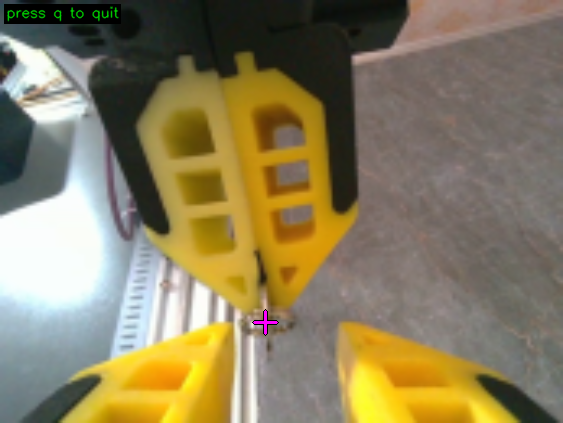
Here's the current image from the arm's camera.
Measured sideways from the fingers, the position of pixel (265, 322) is 5 mm left.
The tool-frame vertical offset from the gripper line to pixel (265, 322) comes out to 7 mm up.
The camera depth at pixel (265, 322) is 88 mm.
